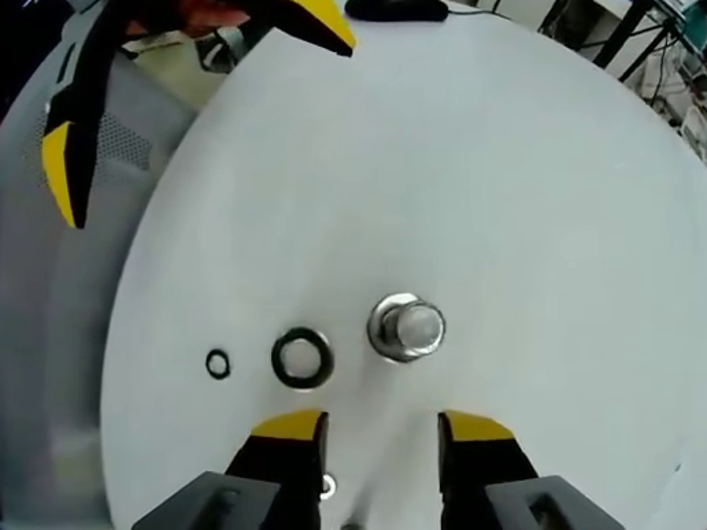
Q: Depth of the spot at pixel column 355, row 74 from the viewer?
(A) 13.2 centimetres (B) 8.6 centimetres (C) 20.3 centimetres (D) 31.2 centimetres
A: (C)
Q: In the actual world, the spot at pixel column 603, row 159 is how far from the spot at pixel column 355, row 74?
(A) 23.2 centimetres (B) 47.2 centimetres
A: (A)
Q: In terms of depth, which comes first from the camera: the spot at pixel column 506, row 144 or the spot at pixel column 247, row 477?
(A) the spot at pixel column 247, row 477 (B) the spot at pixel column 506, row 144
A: (A)
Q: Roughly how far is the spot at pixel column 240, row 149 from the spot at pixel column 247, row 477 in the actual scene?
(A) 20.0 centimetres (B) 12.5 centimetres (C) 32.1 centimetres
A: (A)
